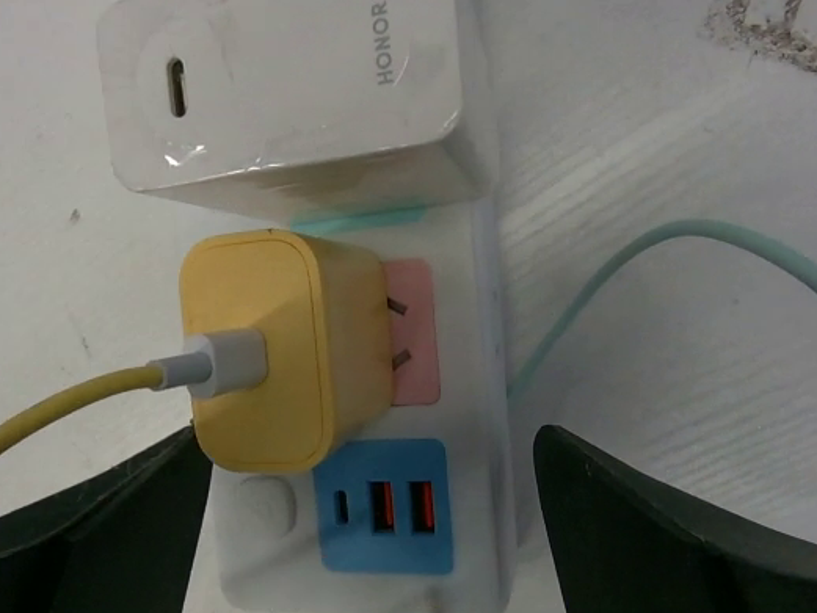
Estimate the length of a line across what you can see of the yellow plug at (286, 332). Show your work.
Actual size: about 4.0 cm
Endpoints: (277, 231), (300, 470)
Size in the image = sqrt((300 - 277)^2 + (470 - 231)^2) = 240 px
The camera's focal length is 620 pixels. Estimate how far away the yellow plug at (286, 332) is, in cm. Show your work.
Distance from the camera = focal length * actual size / size in the image = 620 * 4.0 / 240 = 10.3 cm
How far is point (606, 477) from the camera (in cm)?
10.7
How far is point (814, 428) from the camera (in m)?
0.152
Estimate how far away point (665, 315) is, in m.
0.157
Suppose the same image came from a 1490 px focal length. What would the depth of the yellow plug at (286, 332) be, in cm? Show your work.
Distance from the camera = focal length * actual size / size in the image = 1490 * 4.0 / 240 = 24.8 cm
